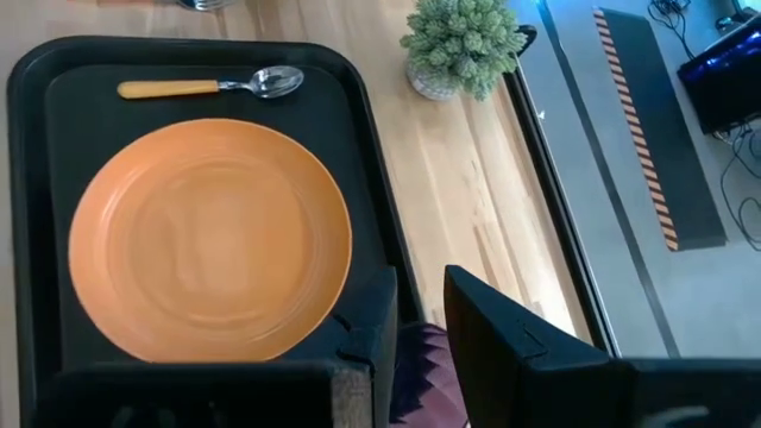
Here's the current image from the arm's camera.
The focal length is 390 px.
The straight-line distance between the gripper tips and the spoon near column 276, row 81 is 42.3 cm.
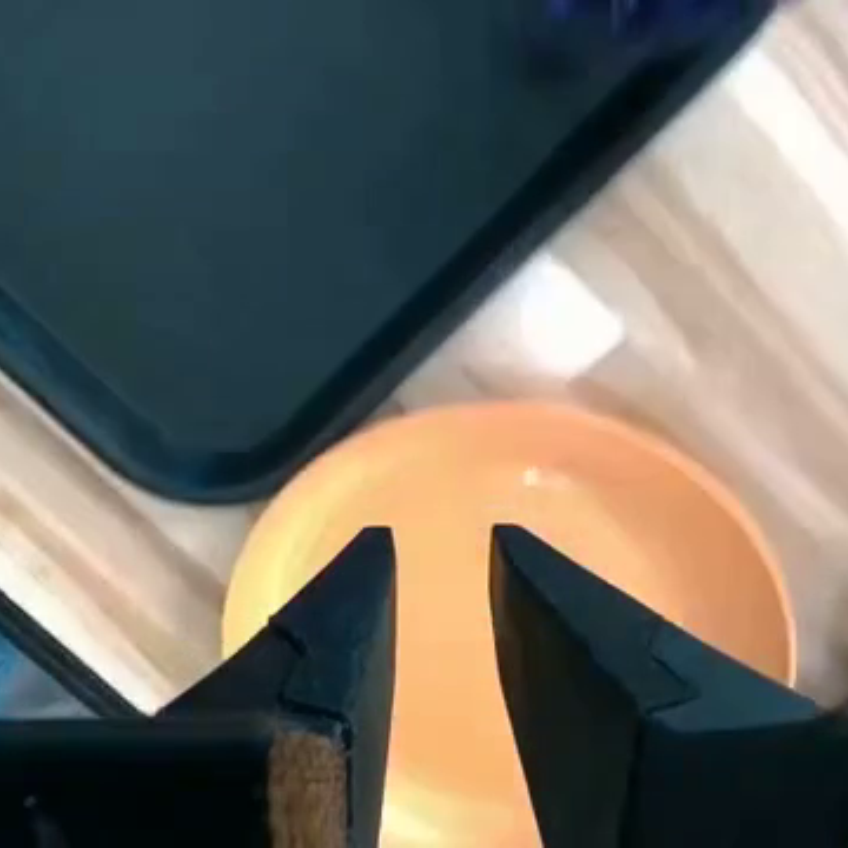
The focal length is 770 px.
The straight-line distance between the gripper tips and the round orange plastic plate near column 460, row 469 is 23.2 cm.
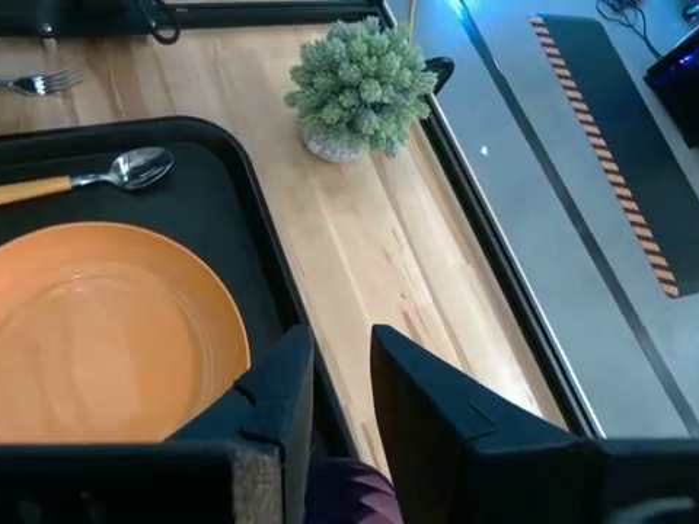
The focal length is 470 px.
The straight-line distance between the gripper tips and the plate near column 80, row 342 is 35.5 cm.
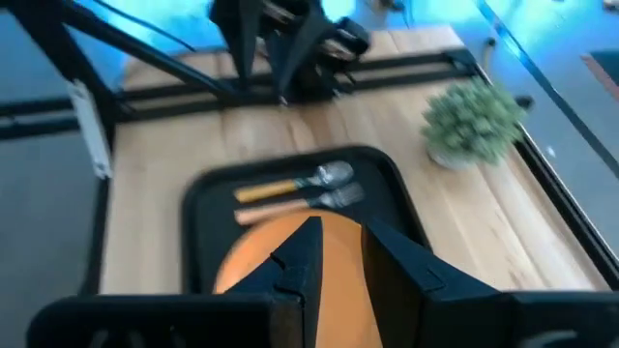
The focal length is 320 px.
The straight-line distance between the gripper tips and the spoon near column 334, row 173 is 42.8 cm.
